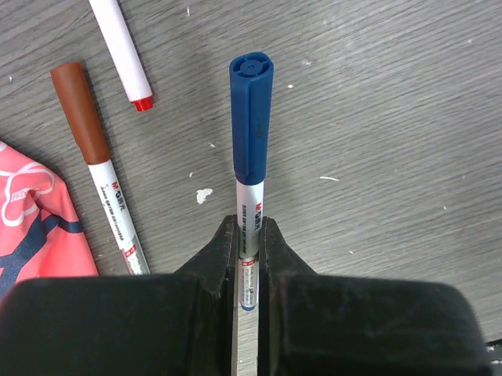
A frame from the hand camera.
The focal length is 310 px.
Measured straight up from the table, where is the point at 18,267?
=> 3.2 cm
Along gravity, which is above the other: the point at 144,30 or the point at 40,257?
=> The point at 40,257
